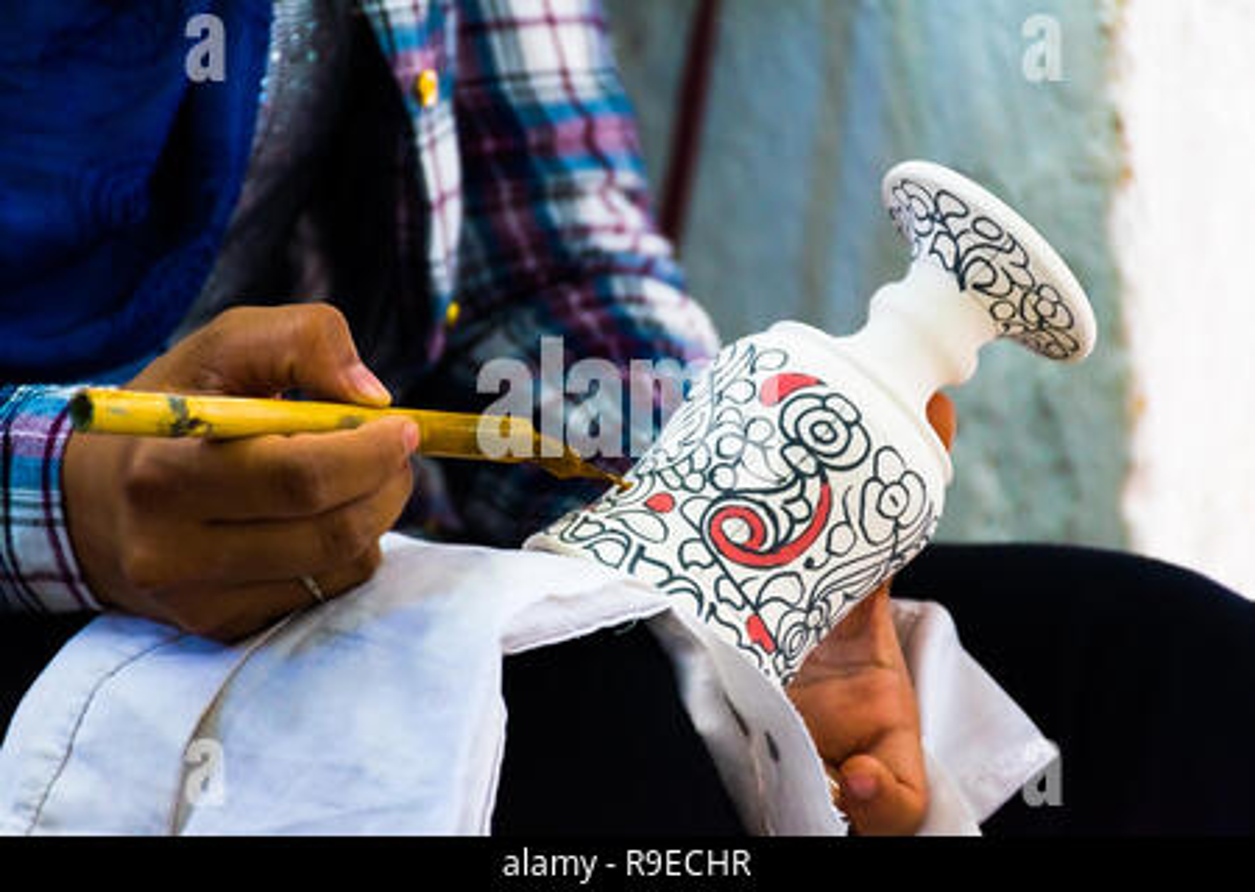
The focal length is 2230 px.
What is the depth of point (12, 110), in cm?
82.3
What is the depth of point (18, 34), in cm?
81.8
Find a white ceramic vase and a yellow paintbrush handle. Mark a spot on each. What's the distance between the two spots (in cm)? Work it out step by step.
White ceramic vase: pixel (829, 430), depth ≈ 71.1 cm
Yellow paintbrush handle: pixel (316, 416), depth ≈ 63.8 cm
Offset in the image plane ≈ 15.3 cm
Depth offset = 71.1 − 63.8 = 7.3 cm
Straight-line distance = √(offset in the image plane² + depth offset²) = √(15.3² + 7.3²) = 17.0 cm
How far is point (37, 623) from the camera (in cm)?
74.7
